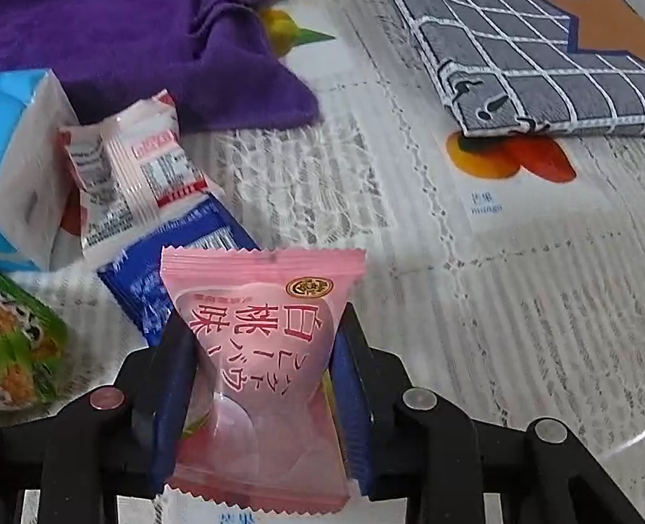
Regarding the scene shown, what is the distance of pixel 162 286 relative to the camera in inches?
6.00

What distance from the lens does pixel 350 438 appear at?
0.084 meters

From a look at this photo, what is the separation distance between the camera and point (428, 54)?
23.0cm

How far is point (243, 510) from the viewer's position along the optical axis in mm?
130

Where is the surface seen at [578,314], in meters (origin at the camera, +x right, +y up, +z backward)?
(0.116, -0.027, -0.177)

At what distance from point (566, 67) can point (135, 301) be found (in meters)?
0.279

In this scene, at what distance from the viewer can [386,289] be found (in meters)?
0.180

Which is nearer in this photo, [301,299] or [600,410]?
[301,299]

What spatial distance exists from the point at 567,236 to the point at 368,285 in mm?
106

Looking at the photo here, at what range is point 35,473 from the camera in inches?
2.44

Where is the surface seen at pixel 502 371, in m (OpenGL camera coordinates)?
(0.072, -0.045, -0.164)

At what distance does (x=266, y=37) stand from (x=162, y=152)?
0.111 m

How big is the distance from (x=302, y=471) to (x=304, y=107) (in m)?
0.186

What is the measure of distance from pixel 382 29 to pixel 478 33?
0.233 feet

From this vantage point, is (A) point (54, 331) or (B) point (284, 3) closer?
(A) point (54, 331)

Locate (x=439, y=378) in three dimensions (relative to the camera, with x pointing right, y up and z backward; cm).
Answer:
(4.5, -4.5, -16.2)

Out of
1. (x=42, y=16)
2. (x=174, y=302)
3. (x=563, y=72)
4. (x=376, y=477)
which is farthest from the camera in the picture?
(x=42, y=16)

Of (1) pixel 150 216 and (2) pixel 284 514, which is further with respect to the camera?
(1) pixel 150 216

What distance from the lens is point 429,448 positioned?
70 mm

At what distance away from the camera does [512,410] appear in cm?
15.5

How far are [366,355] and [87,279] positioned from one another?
13.5 cm

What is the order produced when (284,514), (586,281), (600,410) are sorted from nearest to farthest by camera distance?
(284,514) → (600,410) → (586,281)

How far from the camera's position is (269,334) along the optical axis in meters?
0.103
